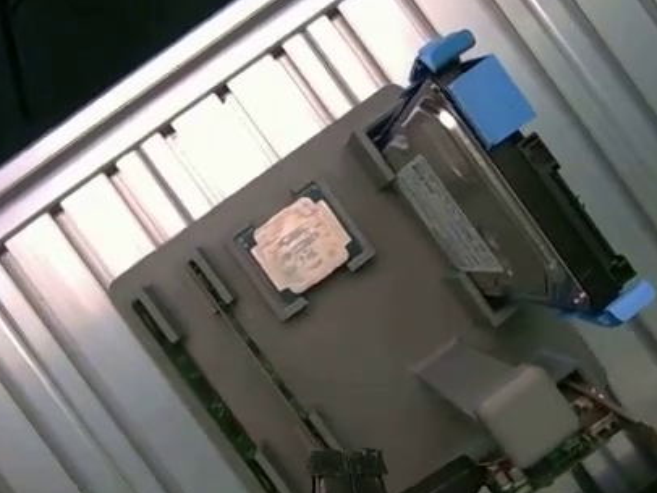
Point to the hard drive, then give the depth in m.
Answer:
(489,214), 0.245 m

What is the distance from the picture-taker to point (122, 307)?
1.182 ft

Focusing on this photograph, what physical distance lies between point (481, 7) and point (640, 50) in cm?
9.9

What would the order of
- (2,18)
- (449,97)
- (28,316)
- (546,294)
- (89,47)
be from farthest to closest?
(89,47) > (2,18) > (28,316) > (546,294) > (449,97)

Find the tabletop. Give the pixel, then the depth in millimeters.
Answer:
(164,155), 370 millimeters

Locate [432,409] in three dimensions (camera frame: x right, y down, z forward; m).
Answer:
(0.059, 0.093, 0.364)

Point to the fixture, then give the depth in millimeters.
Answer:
(392, 351), 364 millimeters

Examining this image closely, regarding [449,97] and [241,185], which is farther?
[241,185]

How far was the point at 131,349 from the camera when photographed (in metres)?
0.36

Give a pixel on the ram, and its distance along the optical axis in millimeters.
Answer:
(261,351), 360 millimeters

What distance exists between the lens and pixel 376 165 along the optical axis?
33.5 cm

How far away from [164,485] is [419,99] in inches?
10.30

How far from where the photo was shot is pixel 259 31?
1.236ft

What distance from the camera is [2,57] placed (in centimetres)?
118.3

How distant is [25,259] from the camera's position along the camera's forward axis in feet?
1.20

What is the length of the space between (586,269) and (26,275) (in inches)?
11.95

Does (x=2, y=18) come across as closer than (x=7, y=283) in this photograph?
No

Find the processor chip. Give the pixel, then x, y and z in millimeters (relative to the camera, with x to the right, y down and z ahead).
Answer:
[300,249], at (-16, 2, 350)

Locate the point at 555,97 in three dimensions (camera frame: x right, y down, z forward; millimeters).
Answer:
(135, -89, 384)

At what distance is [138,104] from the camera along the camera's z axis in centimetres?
37.2

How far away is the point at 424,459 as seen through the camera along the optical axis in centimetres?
36.2

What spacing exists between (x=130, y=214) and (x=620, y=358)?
301 millimetres
